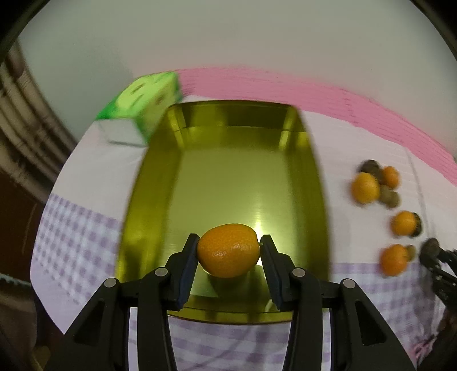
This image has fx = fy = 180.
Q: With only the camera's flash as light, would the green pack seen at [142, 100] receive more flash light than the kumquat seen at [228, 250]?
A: no
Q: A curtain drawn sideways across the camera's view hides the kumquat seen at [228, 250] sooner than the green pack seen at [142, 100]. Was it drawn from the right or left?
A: right
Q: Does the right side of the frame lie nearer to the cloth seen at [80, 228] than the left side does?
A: no
